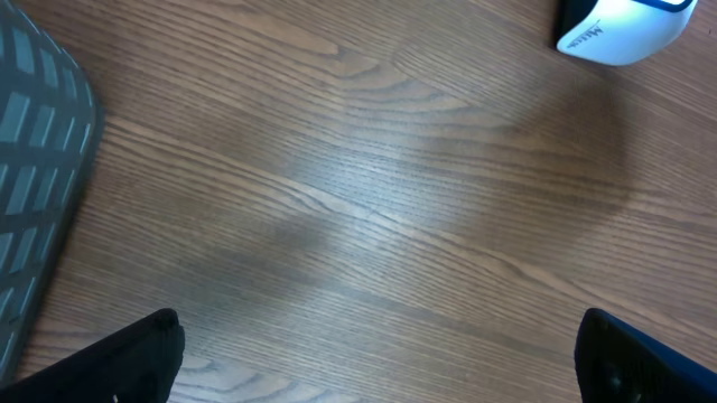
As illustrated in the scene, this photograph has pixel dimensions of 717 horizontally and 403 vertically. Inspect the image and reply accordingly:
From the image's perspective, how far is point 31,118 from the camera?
0.179 metres

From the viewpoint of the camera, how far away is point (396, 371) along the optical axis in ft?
1.070

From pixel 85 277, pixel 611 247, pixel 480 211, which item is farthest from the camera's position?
pixel 611 247

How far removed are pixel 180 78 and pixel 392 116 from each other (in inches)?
6.93

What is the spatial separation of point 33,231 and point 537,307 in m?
0.403

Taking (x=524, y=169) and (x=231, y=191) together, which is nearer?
(x=231, y=191)

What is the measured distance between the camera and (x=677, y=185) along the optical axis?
383mm

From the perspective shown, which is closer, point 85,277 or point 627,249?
point 85,277

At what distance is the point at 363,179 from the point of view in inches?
12.47

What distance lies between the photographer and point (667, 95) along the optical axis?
37.9 centimetres

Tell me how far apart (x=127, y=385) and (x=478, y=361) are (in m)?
0.332

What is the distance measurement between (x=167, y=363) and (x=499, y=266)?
1.021 ft

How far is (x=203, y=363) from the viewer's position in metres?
0.295

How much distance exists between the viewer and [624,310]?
373 millimetres

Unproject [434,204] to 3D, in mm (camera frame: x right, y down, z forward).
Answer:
(66, 1, 330)

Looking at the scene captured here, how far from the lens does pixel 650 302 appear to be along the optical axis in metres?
0.379

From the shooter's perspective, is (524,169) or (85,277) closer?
(85,277)

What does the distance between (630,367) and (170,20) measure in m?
0.345

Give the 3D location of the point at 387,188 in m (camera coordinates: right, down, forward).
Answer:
(0.023, -0.012, 0.321)

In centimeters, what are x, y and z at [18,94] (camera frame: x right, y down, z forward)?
(-15.6, -4.9, 16.4)

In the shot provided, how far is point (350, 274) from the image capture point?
0.316 metres

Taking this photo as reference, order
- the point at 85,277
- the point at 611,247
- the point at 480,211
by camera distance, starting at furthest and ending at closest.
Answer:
the point at 611,247 → the point at 480,211 → the point at 85,277

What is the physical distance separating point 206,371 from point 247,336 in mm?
42
